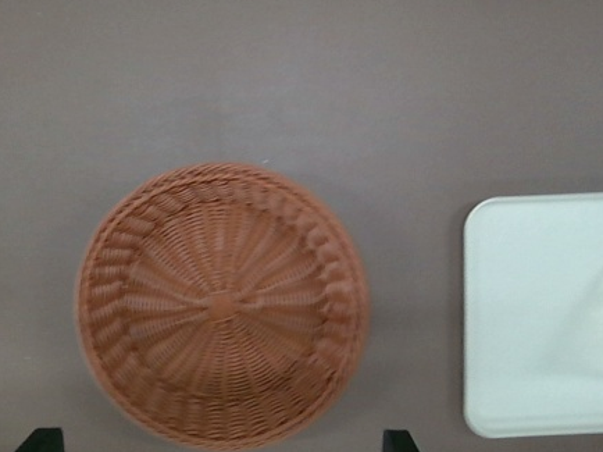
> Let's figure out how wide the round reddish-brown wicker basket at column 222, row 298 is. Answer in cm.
Looks like 28.8 cm.
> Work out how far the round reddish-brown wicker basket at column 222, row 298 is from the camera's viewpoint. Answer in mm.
Estimated at 579 mm.
